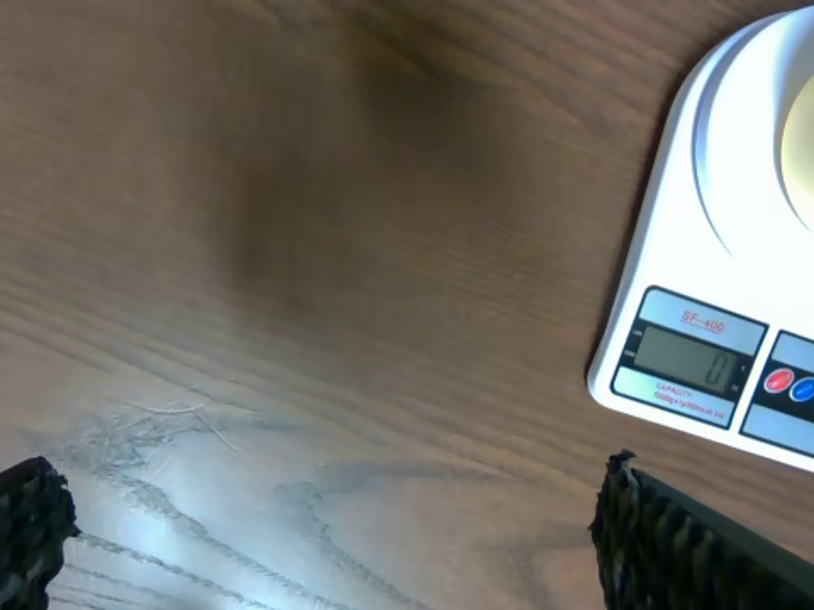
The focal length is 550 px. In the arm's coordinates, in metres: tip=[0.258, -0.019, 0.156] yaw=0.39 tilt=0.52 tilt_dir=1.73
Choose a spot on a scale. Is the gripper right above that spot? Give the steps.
Scale: pixel (733, 358)
Going straight down, the gripper lands at: (287, 393)
Gap right in the image ≈ 0.213 m
Gap up in the image ≈ 0.019 m
Image right, in the arm's axes = (cos(yaw), sin(yaw)) = (cos(0.39), sin(0.39)) = (0.925, 0.380)
Image up, in the arm's axes = (-sin(yaw), cos(yaw)) = (-0.380, 0.925)
Move = gap right × image right + gap up × image up = 0.213 × (0.925, 0.380) + 0.019 × (-0.380, 0.925) = (0.190, 0.099) m
Goal = tip + move = (0.258, -0.019) + (0.190, 0.099) = (0.448, 0.080) m
Distance to move = √(0.190² + 0.099²) = 0.214 m
Lined up (within 0.02 m)? 0.214 ≥ 0.02, so no
